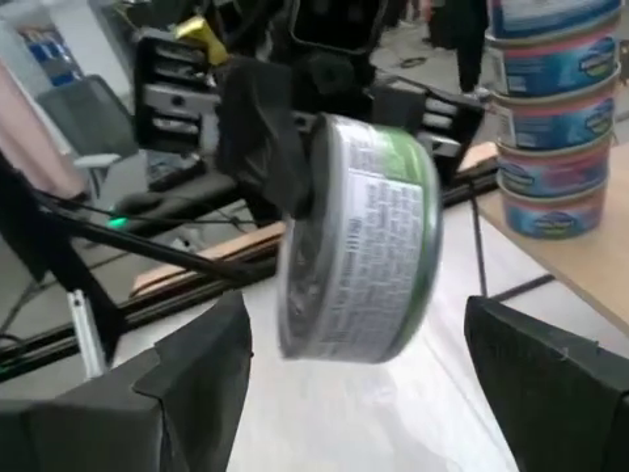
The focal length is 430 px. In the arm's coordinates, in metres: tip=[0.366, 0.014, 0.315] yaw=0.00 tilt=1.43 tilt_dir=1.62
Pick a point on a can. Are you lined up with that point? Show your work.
Can: at (363, 249)
Spot straight below the gripper: below the image
Offset right in the image ~ 0.003 m
Offset up in the image ~ 0.019 m
Image right, in the arm's axes = (cos(yaw), sin(yaw)) = (cos(0.00), sin(0.00)) = (1.000, 0.000)
Image up, in the arm's axes = (-sin(yaw), cos(yaw)) = (0.000, 1.000)
Move = offset right * image right + offset up * image up = 0.003 * (1.000, 0.000) + 0.019 * (0.000, 1.000) = (0.003, 0.019) m
Goal = tip + move = (0.366, 0.014) + (0.003, 0.019) = (0.369, 0.033) m
Distance to move = sqrt(0.003**2 + 0.019**2) = 0.019 m
Lined up (within 0.02 m)? 0.019 < 0.02, so yes
